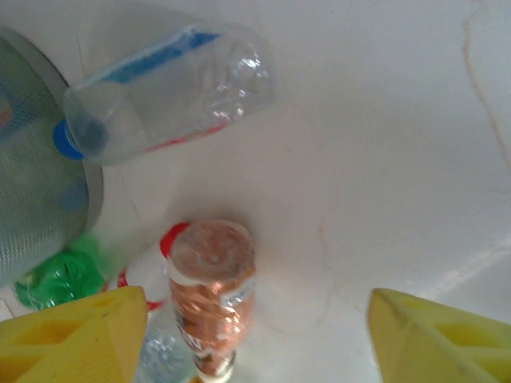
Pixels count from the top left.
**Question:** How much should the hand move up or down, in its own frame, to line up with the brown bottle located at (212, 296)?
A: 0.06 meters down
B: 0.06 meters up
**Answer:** A

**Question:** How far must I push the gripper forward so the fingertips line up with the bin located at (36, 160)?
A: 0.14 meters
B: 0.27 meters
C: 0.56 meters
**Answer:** A

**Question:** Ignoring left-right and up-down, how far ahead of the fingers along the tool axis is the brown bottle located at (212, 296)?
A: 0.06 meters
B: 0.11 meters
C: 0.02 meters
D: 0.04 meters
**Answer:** A

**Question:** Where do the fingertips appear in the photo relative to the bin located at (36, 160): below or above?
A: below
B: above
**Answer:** A

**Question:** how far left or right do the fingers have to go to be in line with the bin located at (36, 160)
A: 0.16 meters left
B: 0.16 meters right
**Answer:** A

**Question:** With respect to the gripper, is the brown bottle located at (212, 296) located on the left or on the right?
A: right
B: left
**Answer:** B

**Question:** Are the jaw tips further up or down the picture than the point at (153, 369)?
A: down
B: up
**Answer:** B

